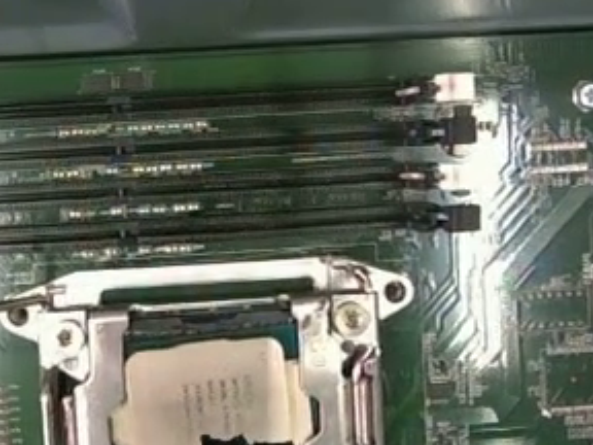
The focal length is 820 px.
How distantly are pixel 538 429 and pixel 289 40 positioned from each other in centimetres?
12.0

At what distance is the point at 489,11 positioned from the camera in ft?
0.593

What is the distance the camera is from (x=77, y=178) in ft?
0.656

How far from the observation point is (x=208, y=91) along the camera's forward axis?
0.665 feet

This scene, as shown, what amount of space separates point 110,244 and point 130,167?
2.0 cm

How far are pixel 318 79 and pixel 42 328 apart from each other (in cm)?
9.3

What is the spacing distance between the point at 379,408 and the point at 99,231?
83 mm

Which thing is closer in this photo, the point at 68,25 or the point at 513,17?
the point at 68,25

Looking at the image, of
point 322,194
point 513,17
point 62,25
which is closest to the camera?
point 62,25

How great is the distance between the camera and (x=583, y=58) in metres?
0.217

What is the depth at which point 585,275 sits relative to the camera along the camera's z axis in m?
0.222

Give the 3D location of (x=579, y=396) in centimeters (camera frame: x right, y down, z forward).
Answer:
(7.3, 4.5, 22.5)

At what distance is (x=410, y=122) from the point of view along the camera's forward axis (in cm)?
20.6

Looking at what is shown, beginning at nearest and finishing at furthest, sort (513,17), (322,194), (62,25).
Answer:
(62,25), (513,17), (322,194)

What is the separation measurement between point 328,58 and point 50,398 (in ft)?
0.358

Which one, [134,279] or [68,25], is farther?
[134,279]

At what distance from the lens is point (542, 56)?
216 mm

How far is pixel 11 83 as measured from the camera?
0.196 meters

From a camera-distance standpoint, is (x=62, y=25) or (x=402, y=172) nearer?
(x=62, y=25)

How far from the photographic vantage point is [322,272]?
0.687 feet

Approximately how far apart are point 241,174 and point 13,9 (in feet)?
0.249

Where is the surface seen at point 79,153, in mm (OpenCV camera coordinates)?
(-55, -17, 199)

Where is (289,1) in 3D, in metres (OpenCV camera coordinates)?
(-0.001, -0.042, 0.153)
